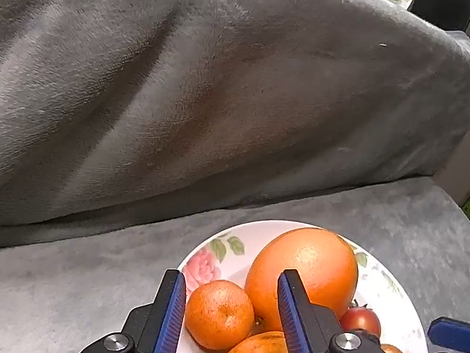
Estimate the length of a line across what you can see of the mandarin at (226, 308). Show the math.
True span: about 3.7 cm
Opposite edges: (190, 335), (247, 294)
Span in the image = sqrt((247 - 190)^2 + (335 - 294)^2) = 70 px
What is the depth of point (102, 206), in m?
0.216
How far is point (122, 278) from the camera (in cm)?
20.3
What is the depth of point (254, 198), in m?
0.286
